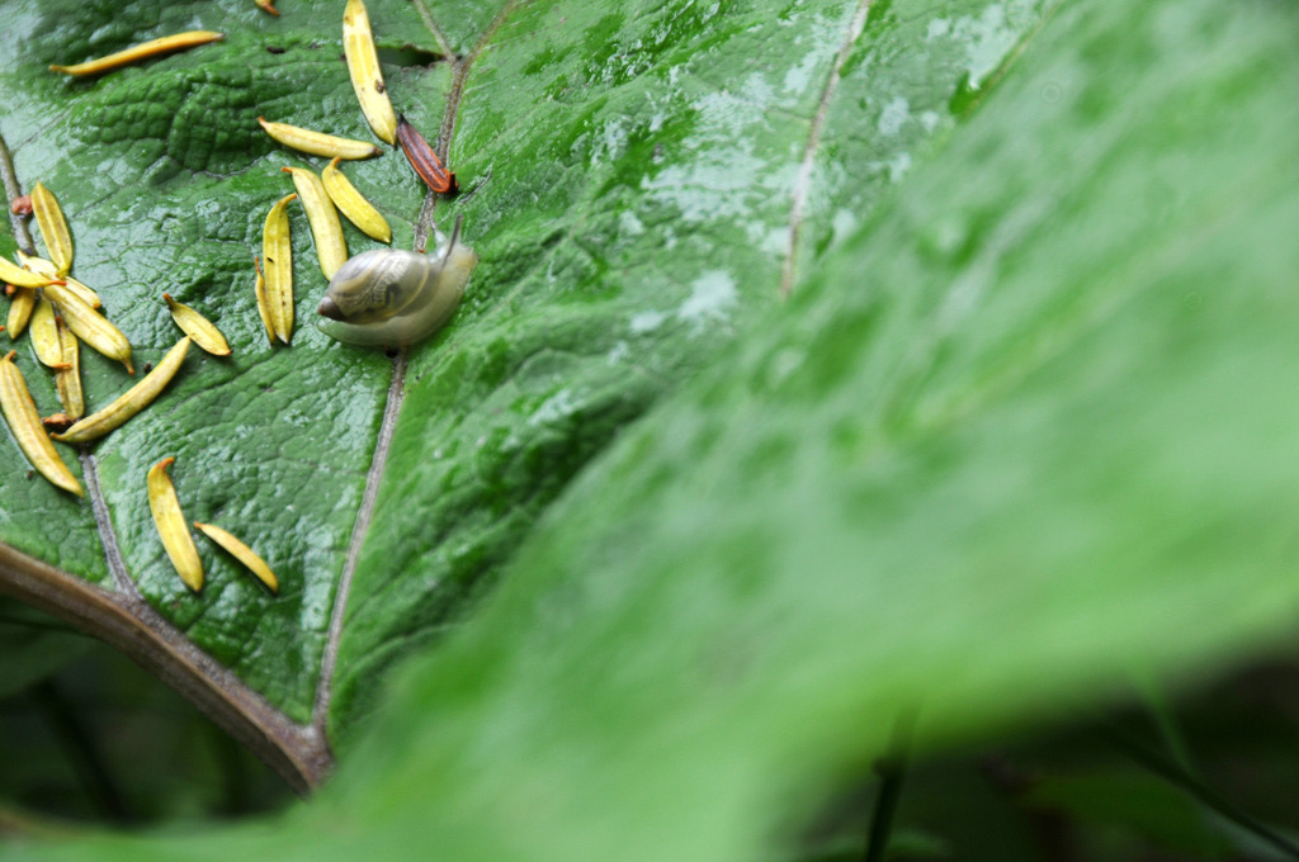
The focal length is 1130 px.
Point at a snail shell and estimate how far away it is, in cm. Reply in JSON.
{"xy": [395, 294], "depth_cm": 9.1}
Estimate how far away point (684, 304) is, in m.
0.079
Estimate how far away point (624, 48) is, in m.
0.094
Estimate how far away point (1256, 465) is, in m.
0.038
